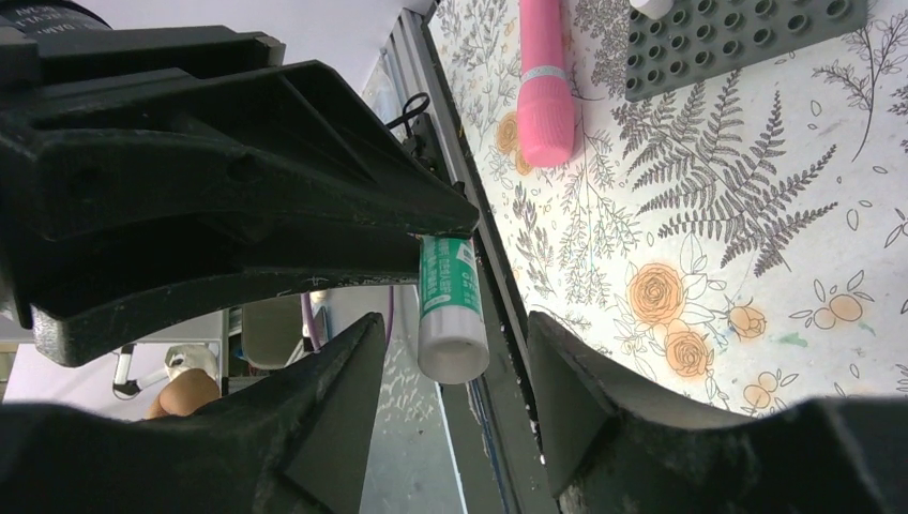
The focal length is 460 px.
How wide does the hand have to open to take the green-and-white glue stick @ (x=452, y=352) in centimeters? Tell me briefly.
1.7 centimetres wide.
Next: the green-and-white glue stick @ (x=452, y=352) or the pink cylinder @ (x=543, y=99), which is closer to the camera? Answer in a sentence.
The green-and-white glue stick is nearer the lens.
